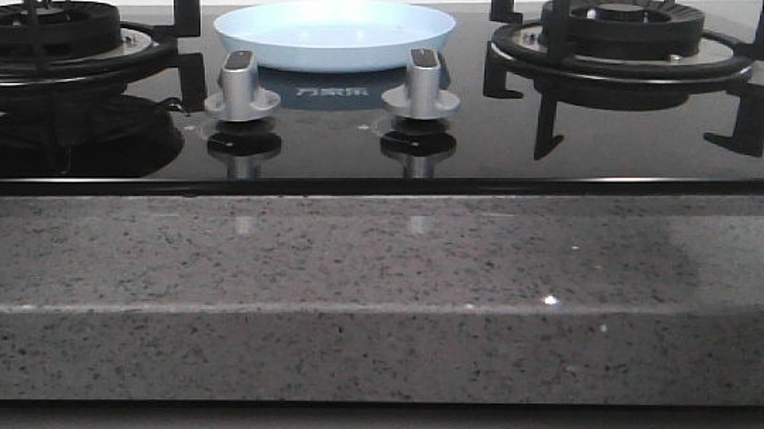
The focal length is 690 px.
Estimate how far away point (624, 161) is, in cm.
85.4
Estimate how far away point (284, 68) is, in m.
0.470
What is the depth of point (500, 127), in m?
0.832
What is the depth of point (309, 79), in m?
0.469
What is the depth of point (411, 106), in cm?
35.1
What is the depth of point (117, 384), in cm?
24.7
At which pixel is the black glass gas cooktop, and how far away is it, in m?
(331, 134), 0.848 m
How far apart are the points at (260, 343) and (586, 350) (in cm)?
11.2
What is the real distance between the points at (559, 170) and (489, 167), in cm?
8.8
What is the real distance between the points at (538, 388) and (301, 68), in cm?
28.1
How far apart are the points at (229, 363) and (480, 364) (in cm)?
8.7
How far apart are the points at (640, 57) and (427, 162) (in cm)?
21.1
